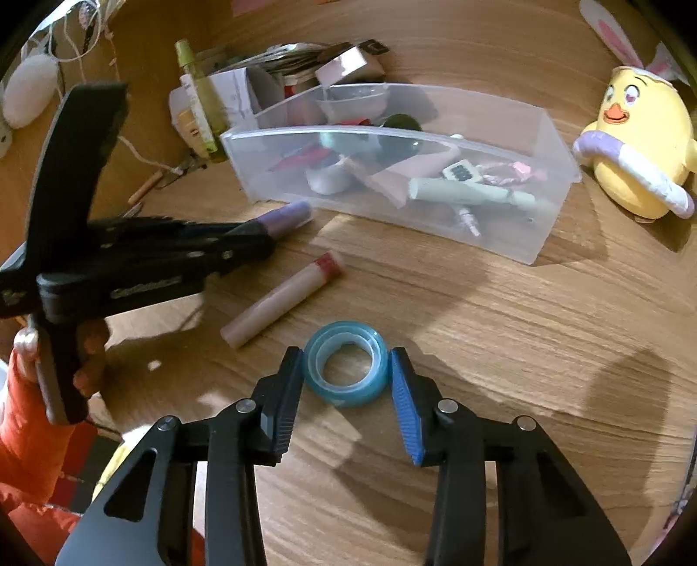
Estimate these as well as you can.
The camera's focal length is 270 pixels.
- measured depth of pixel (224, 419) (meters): 0.067
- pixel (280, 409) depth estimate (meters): 0.075
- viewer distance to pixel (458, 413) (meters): 0.069
